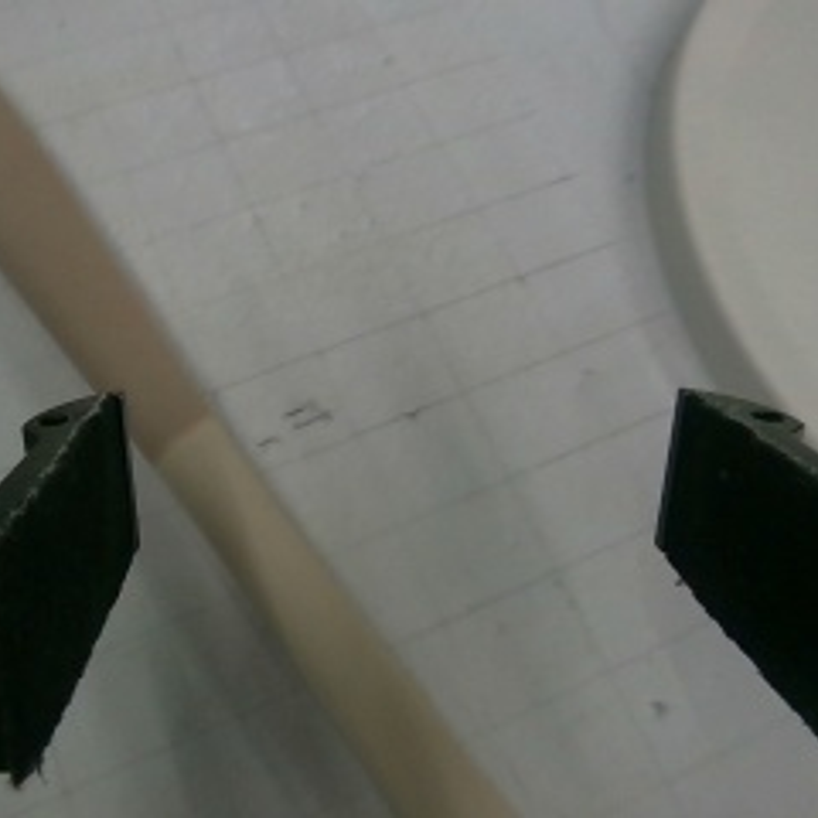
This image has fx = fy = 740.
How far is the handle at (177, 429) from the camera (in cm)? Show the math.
Real size: about 1.8 cm
Edges: (144, 454), (215, 402)
Apparent size = sqrt((215 - 144)^2 + (454 - 402)^2) = 88 px
Distance from the camera = focal length * real size / apparent size = 740 * 1.8 / 88 = 15.1 cm
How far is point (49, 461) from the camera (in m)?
0.077
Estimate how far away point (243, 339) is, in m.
0.156
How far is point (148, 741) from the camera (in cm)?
12.7
